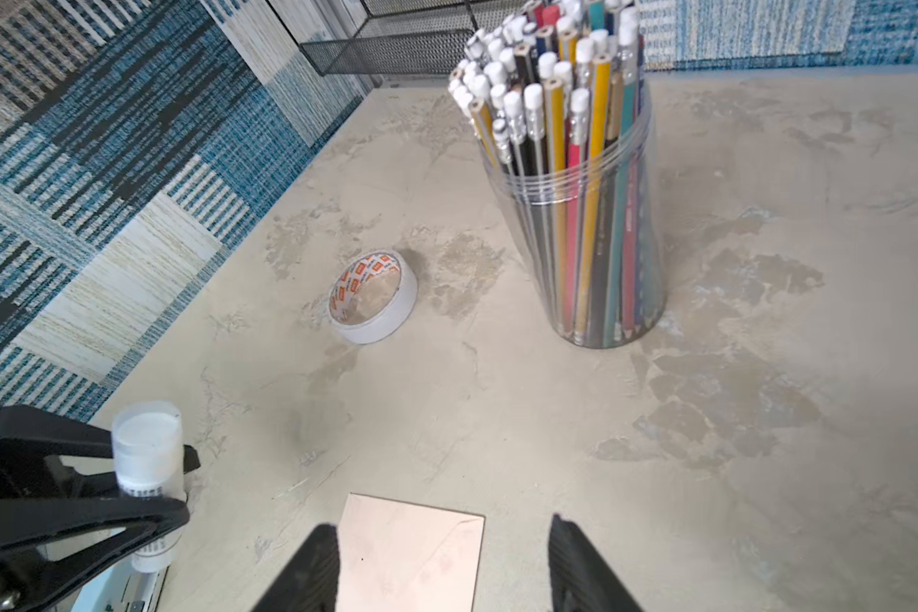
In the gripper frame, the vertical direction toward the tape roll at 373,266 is down.
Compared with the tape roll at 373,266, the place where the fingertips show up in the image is lower.
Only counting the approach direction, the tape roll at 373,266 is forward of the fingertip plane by 34.8 cm.
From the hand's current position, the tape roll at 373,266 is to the left.
